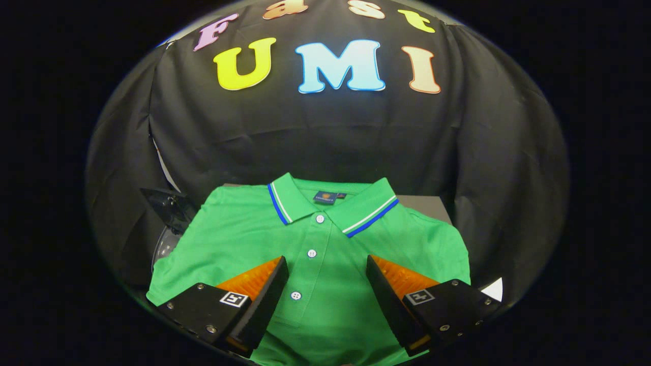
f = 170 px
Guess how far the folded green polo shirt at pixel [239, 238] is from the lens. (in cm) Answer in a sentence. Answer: The camera is 16.7 cm from the folded green polo shirt at pixel [239, 238].
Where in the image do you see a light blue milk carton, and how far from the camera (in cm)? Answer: I don't see the light blue milk carton anywhere in the frame.
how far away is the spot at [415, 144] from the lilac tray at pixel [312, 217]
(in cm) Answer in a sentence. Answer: This image doesn't seem to have a lilac tray in it.
